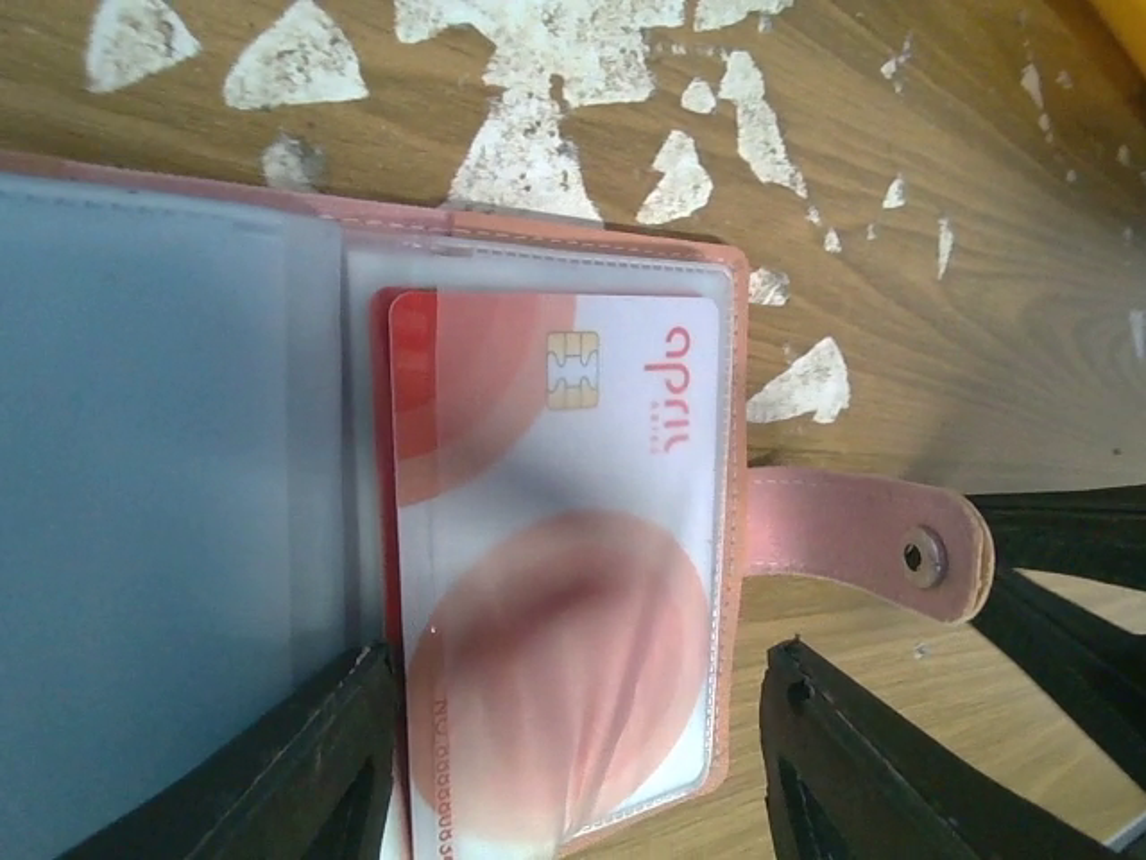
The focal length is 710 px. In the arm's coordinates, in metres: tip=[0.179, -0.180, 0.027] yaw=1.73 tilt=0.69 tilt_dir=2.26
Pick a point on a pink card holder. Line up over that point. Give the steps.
Pink card holder: pixel (563, 524)
Going straight down, the gripper lands at: (541, 667)
Offset right in the image ≈ 0.004 m
Offset up in the image ≈ 0.021 m
Image right, in the arm's axes = (cos(yaw), sin(yaw)) = (cos(1.73), sin(1.73)) = (-0.159, 0.987)
Image up, in the arm's axes = (-sin(yaw), cos(yaw)) = (-0.987, -0.159)
Move = offset right * image right + offset up * image up = 0.004 * (-0.159, 0.987) + 0.021 * (-0.987, -0.159) = (-0.021, 0.001) m
Goal = tip + move = (0.179, -0.180) + (-0.021, 0.001) = (0.158, -0.179) m
Length of the move = sqrt((-0.021)^2 + 0.001^2) = 0.021 m
Lined up before moving (within 0.02 m)? 0.021 >= 0.02, so no
